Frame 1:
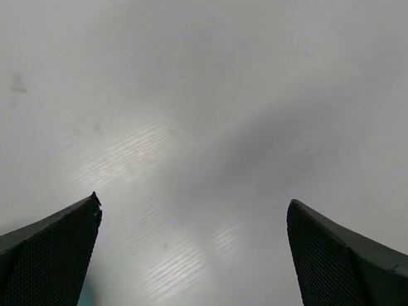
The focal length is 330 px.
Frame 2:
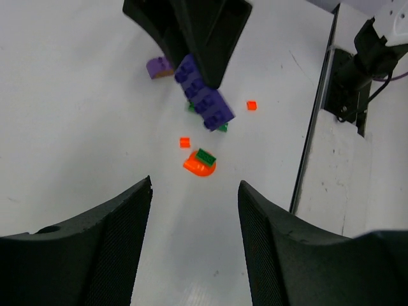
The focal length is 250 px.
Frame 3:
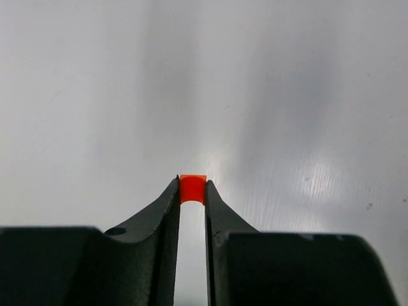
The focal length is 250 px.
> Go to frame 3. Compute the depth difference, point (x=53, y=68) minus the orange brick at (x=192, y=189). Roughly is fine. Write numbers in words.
Twenty-four centimetres
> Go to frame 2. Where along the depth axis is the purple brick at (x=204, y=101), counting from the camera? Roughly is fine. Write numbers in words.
Twenty-one centimetres
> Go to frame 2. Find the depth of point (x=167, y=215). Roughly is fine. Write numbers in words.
Thirty-seven centimetres
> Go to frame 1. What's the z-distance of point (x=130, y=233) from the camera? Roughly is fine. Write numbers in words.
Thirty-nine centimetres
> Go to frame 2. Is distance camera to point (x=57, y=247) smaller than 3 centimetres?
No
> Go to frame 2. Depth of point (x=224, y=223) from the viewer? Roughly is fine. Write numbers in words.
Thirty-nine centimetres
